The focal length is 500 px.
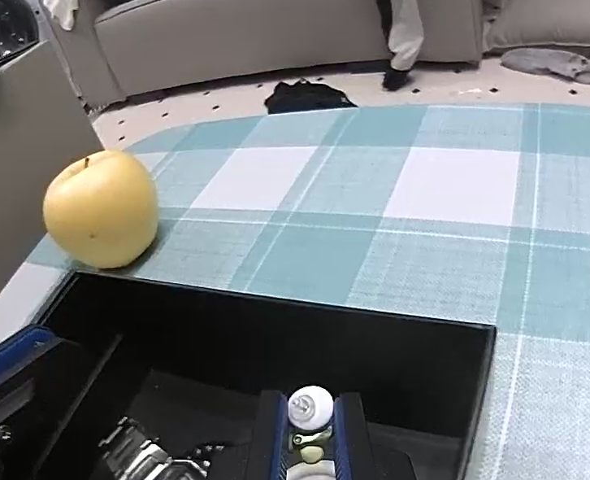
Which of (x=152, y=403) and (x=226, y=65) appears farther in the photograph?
(x=226, y=65)

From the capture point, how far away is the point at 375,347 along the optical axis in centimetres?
15.1

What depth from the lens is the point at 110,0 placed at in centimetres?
144.6

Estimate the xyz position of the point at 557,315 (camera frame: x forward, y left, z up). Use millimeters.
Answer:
(204, -120, -33)

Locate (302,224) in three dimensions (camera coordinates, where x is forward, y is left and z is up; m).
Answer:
(0.303, -0.005, 0.010)

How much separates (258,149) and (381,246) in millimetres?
162

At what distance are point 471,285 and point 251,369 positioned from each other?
0.373 feet

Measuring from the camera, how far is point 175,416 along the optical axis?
0.22m

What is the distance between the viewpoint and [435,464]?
169mm

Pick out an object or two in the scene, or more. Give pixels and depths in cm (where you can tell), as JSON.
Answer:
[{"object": "yellow apple", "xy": [101, 218], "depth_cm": 28.1}, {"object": "white bead", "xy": [309, 403], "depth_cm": 11.4}, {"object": "black open box", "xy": [297, 314], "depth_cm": 15.5}, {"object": "silver metal watch band", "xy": [143, 464]}]

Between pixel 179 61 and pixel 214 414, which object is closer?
pixel 214 414

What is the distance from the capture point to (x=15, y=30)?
1772 mm

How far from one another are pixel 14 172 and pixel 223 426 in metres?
0.33

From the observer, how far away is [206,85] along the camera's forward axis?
1.56 m

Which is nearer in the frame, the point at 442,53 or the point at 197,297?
the point at 197,297

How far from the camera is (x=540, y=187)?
27.1cm

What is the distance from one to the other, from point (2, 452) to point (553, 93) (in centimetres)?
119.5

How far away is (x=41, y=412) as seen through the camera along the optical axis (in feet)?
0.41
